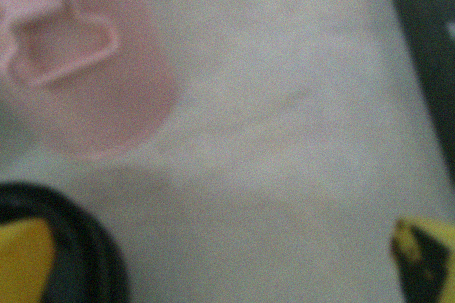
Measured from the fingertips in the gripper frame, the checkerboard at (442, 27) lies 11.1 centimetres right, 3.3 centimetres up and 10.1 centimetres forward.
